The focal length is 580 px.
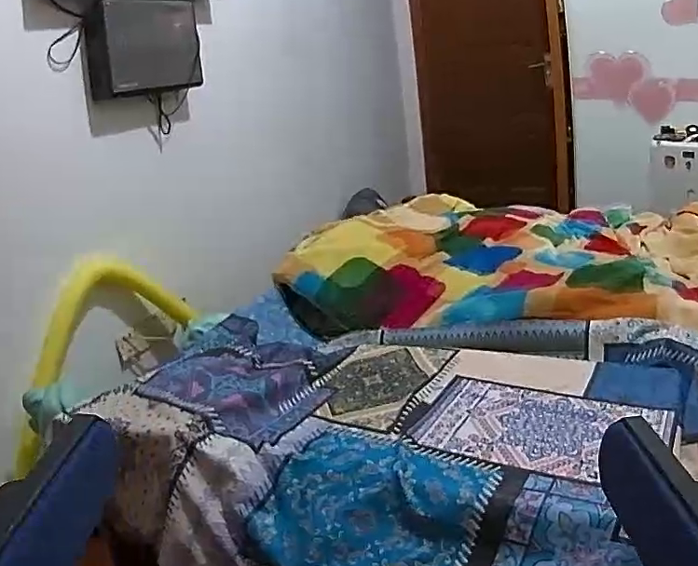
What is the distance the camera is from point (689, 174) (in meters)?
1.80

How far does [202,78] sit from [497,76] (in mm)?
1871

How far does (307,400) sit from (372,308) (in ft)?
1.19

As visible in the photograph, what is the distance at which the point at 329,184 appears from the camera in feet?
8.33

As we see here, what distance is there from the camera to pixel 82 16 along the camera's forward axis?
1292mm

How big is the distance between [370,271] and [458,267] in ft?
0.61

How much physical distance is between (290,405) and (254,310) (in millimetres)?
381

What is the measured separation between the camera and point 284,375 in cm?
81.6

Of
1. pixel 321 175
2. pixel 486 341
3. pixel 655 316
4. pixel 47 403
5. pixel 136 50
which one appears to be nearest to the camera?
pixel 655 316

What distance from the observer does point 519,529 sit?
1.732ft

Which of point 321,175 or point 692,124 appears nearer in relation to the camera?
point 692,124

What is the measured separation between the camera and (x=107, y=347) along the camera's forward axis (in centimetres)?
149.1

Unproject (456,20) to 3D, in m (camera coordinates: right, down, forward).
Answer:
(0.593, -1.449, 2.915)

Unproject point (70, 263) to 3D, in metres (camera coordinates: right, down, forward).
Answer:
(-0.720, -0.045, 1.365)

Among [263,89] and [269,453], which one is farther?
[263,89]

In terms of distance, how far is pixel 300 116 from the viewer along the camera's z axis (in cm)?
228.0

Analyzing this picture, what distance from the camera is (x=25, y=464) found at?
1204 mm

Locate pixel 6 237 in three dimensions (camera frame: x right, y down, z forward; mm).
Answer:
(-811, -101, 1190)

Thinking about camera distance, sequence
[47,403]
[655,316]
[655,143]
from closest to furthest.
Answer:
1. [655,316]
2. [47,403]
3. [655,143]

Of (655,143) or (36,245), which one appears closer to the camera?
(36,245)

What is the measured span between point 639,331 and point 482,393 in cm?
28.1

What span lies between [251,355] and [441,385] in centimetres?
32.1

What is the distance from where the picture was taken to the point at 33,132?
122.3cm
